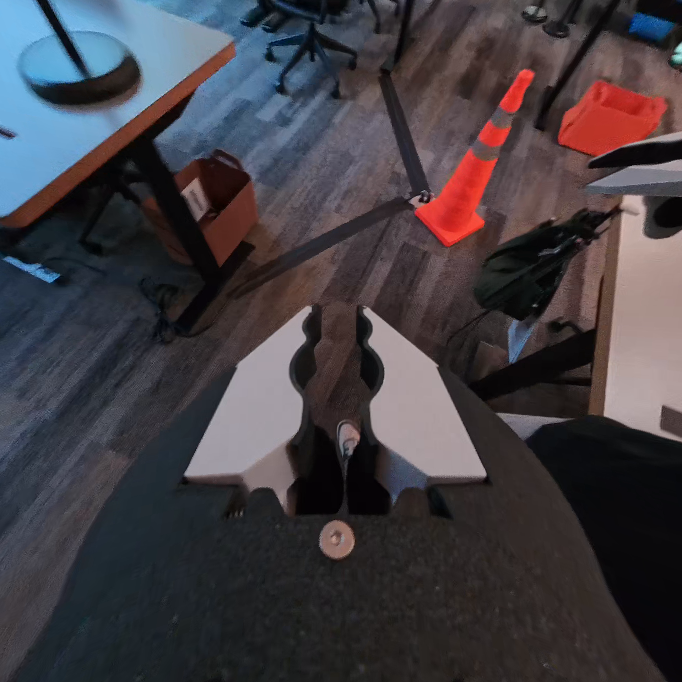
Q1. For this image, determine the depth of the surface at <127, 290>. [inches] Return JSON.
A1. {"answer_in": 53.6}

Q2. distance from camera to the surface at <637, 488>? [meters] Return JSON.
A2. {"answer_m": 0.259}

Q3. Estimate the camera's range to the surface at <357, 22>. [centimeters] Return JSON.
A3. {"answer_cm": 245.5}

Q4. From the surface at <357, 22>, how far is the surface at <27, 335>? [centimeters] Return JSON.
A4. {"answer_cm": 332.1}

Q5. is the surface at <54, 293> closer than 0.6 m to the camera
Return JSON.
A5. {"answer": false}

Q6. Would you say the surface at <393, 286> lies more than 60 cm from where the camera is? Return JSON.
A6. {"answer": true}

